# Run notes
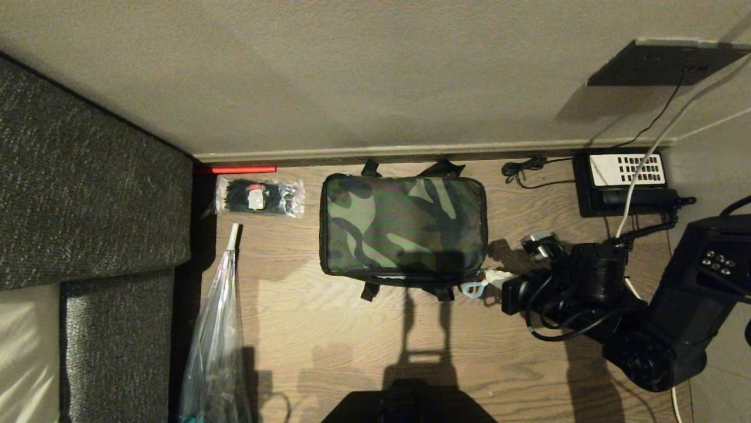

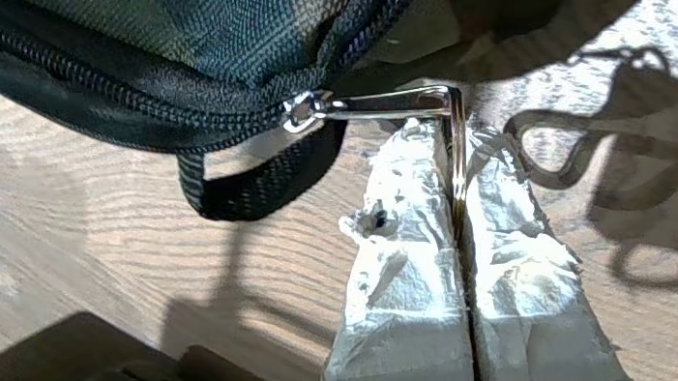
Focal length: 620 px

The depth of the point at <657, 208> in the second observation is 25 centimeters.
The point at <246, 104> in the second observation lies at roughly 13 centimeters from the camera.
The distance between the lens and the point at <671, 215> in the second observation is 25 centimeters.
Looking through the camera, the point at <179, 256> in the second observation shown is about 41 centimeters away.
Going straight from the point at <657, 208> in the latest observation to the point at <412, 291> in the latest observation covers 20 centimeters.
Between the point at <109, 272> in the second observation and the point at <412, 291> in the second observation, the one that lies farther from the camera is the point at <109, 272> in the second observation.
